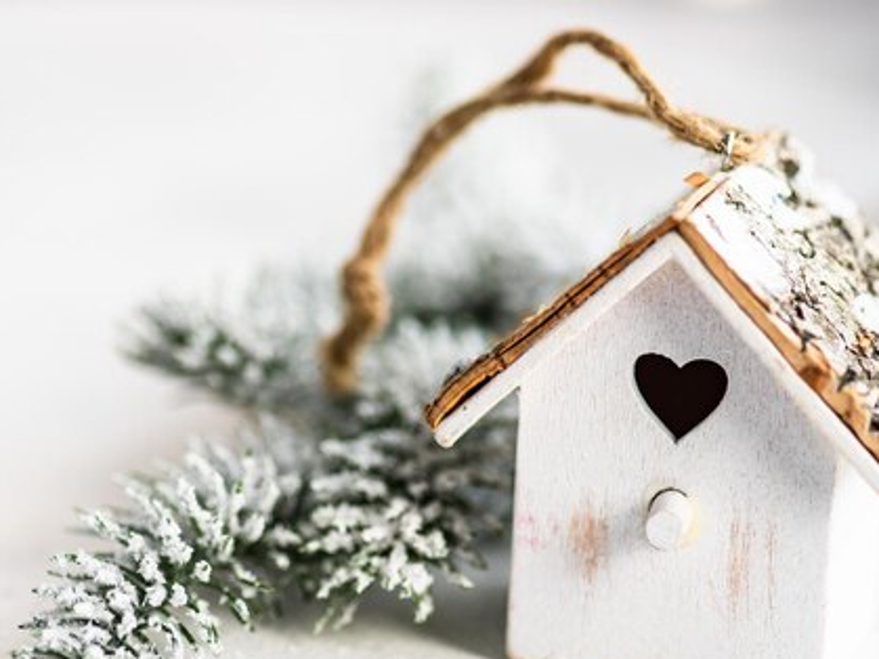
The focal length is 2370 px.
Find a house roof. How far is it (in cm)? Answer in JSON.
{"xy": [791, 307], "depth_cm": 33.3}
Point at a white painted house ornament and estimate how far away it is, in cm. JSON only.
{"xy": [697, 416], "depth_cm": 34.4}
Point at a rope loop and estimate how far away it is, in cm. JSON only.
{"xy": [454, 126], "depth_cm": 38.4}
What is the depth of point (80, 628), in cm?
33.9
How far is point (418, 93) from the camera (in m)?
0.46
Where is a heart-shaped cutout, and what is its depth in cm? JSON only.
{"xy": [680, 391], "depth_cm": 34.3}
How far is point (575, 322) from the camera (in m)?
0.34
